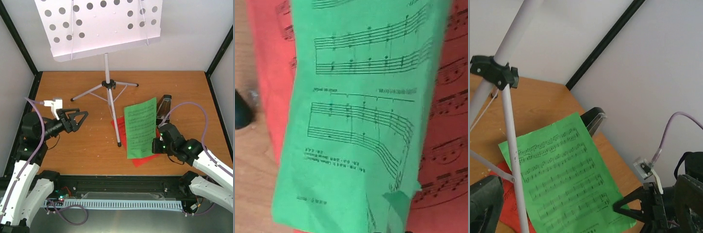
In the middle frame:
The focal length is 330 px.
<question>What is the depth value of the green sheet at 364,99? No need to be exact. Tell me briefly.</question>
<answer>210 mm, roughly.</answer>
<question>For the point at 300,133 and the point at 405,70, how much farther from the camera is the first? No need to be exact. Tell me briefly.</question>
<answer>Looks like 37 mm.</answer>
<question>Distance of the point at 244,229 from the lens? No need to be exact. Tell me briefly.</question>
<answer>Roughly 250 mm from the viewpoint.</answer>
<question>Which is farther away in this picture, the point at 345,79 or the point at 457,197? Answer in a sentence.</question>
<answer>The point at 345,79 is further.</answer>
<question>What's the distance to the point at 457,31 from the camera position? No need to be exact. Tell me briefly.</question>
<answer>Close to 197 mm.</answer>
